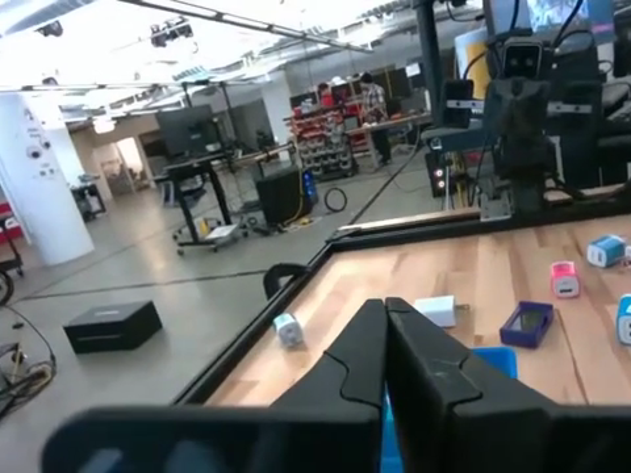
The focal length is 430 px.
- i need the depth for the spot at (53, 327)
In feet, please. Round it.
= 11
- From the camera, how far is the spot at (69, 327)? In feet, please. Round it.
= 10
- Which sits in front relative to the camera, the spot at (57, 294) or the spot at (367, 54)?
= spot at (57, 294)
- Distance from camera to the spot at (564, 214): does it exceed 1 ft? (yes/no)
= yes
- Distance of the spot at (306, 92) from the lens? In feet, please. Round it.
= 16
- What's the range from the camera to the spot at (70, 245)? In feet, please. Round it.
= 16
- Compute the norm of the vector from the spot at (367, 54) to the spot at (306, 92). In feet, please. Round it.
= 3
